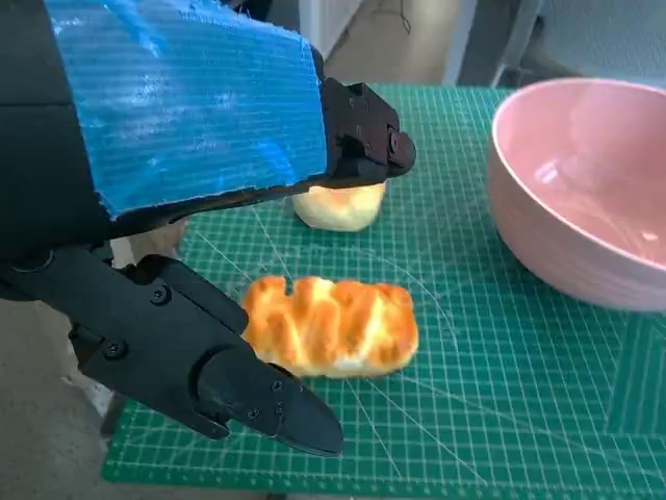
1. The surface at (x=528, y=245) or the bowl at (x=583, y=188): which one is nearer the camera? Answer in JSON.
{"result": "surface at (x=528, y=245)"}
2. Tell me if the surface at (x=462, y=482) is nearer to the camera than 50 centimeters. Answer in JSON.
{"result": true}
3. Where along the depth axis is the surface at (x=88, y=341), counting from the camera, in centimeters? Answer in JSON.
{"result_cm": 7.3}
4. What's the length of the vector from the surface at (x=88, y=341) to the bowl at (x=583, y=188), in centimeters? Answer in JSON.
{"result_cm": 38.5}
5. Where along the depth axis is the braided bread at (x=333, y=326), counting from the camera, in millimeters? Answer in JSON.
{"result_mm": 236}
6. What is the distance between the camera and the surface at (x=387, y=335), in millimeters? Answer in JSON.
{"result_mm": 237}
